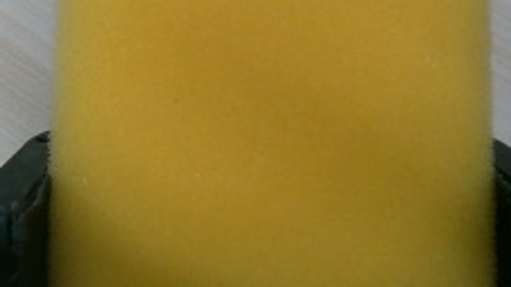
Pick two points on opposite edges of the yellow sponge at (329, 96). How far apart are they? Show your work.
Real span ≈ 6.7 cm
Endpoints: (57, 96), (487, 96)
Span in the image = 487 - 57 = 430 px
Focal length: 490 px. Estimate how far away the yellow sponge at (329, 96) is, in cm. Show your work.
Distance from the camera = focal length · real span / span in the image = 490 · 6.7 / 430 = 7.6 cm
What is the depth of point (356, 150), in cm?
7.5
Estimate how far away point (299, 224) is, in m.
0.075
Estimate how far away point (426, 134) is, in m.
0.075
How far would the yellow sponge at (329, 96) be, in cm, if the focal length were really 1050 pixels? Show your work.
Distance from the camera = focal length · real span / span in the image = 1050 · 6.7 / 430 = 16.4 cm
